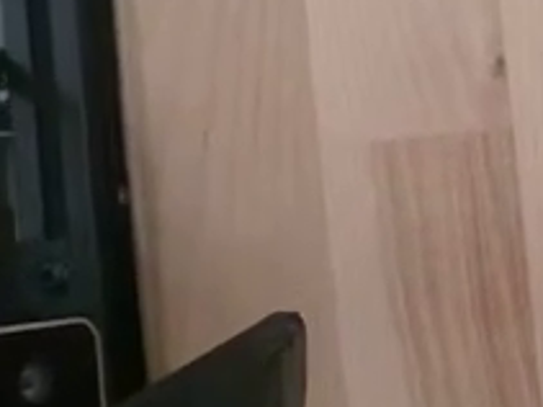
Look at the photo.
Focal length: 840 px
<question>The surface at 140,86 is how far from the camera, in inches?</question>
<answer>Depth: 8.2 inches.</answer>
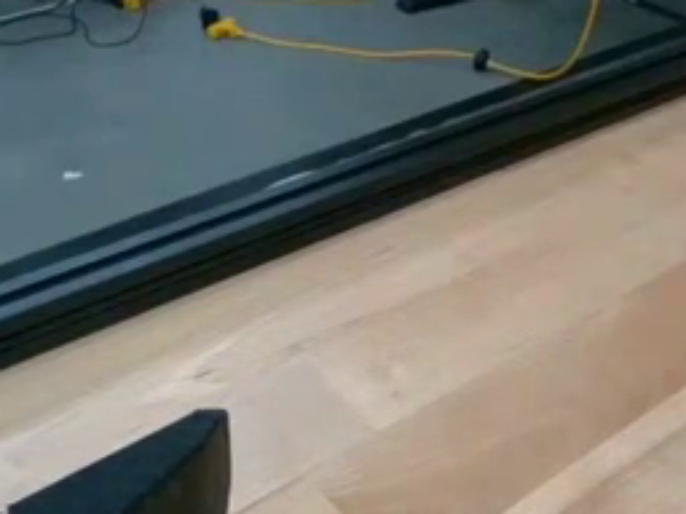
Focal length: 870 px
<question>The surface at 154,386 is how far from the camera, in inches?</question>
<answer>Depth: 11.9 inches.</answer>
